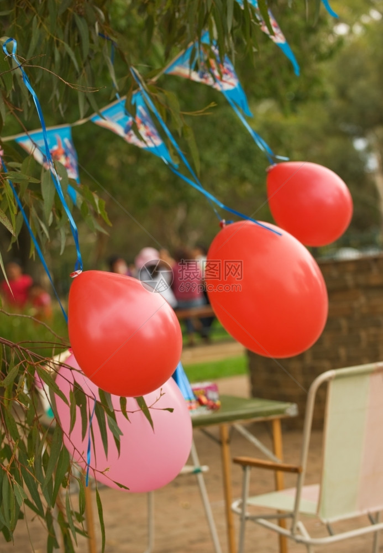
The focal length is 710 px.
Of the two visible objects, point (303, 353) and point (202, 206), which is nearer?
point (303, 353)

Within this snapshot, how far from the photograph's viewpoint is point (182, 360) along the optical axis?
11.1 meters

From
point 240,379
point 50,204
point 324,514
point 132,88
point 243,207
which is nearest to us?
point 50,204

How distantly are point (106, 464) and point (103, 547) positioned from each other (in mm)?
358

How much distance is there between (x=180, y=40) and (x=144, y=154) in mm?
9131

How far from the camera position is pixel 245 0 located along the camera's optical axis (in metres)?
2.16

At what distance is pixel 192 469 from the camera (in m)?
3.72

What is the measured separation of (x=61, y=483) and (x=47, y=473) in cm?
4

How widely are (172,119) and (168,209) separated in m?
16.1

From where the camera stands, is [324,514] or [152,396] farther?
[324,514]

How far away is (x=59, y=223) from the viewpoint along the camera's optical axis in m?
1.92

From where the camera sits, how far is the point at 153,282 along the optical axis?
1712 mm

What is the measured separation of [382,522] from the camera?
3.14 metres

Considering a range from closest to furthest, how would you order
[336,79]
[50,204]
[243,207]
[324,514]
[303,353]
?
[50,204] → [324,514] → [303,353] → [336,79] → [243,207]

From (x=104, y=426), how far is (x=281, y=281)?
2.00 feet

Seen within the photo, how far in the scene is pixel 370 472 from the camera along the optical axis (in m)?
2.94

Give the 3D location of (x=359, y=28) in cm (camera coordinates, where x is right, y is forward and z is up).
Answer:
(545, 2317, 804)

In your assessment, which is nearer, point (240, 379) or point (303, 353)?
point (303, 353)

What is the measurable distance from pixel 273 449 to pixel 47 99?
4.01 meters

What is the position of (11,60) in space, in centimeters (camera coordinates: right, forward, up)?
(-45, 180, 54)

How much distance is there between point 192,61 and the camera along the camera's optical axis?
2436mm

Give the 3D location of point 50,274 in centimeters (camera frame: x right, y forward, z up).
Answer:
(-38, 190, 1)

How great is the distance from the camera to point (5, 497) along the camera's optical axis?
167cm
